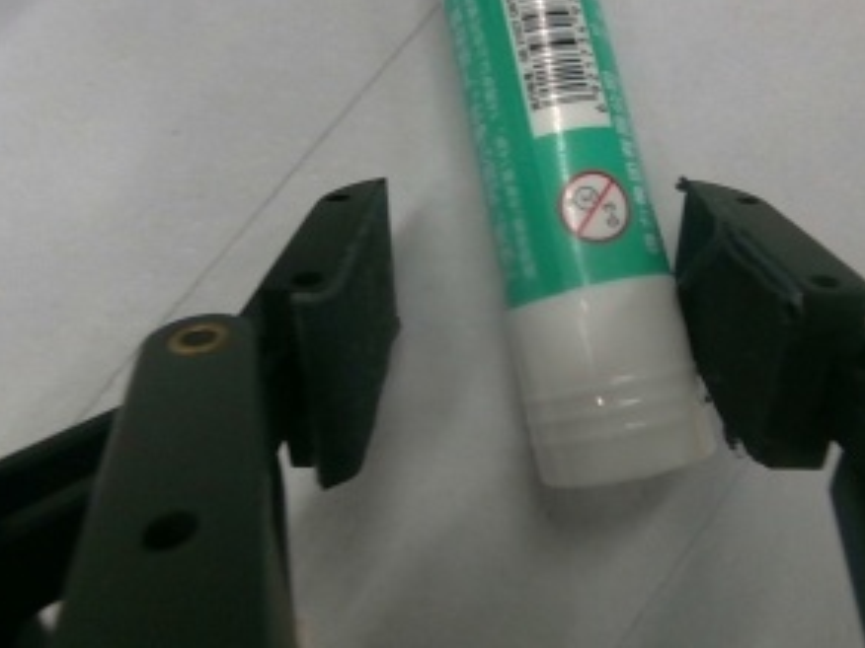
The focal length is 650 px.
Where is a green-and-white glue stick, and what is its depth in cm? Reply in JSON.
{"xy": [561, 161], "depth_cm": 8.9}
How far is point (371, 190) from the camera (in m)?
0.09
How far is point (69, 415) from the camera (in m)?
0.11
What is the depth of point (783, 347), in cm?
6.7
